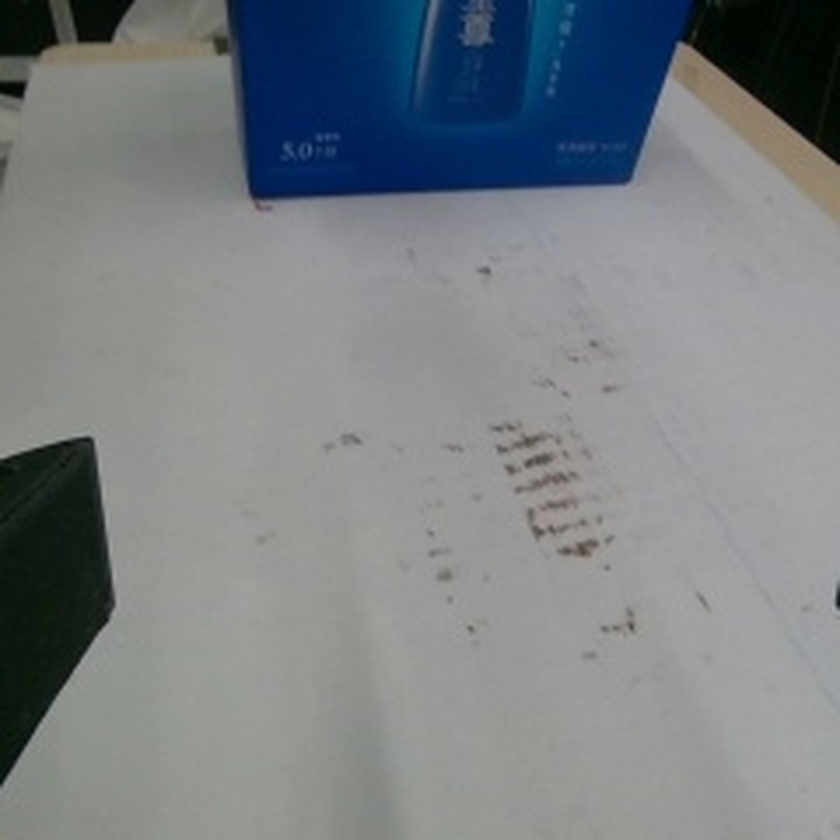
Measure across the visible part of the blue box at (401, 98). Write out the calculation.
Real size ≈ 24.2 cm
Edges: (239, 98), (656, 98)
Apparent size = 656 − 239 = 417 px
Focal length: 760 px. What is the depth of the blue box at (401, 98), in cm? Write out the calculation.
Depth = focal length × real size / apparent size = 760 × 24.2 / 417 = 44.1 cm
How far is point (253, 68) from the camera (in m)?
0.39
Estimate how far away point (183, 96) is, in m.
0.53
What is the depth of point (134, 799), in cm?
21.8
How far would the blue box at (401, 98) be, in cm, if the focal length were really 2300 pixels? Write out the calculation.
Depth = focal length × real size / apparent size = 2300 × 24.2 / 417 = 133.5 cm
